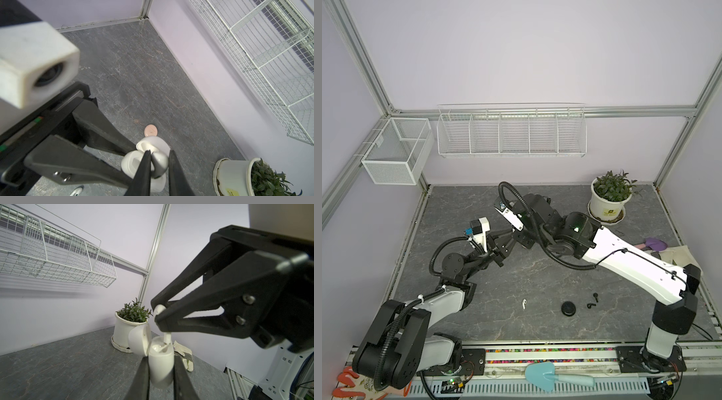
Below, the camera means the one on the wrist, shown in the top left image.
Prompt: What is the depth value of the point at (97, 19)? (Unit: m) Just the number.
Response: 0.496

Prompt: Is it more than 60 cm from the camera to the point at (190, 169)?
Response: no

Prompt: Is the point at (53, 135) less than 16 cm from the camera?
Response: yes

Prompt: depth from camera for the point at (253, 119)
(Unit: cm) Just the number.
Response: 47.4

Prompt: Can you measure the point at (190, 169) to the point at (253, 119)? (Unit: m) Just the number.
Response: 0.336

